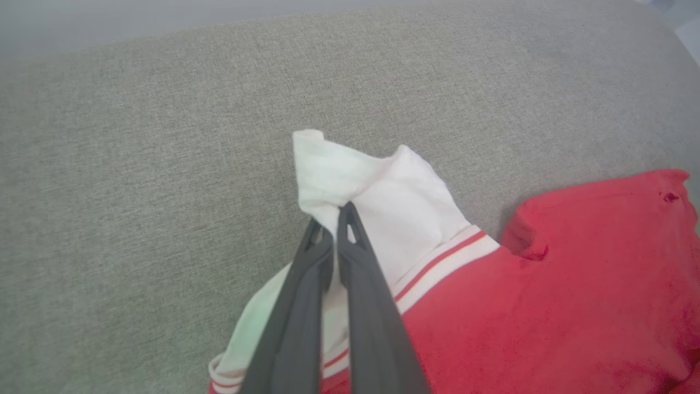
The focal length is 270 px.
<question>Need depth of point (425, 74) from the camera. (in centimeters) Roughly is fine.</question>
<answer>Approximately 22 centimeters</answer>
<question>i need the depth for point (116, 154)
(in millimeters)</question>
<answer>Approximately 156 millimeters</answer>
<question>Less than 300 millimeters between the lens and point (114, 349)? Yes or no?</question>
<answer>Yes</answer>
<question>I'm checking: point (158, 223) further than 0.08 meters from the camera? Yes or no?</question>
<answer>Yes</answer>
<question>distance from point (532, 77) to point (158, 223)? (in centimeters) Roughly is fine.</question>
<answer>Approximately 32 centimeters</answer>
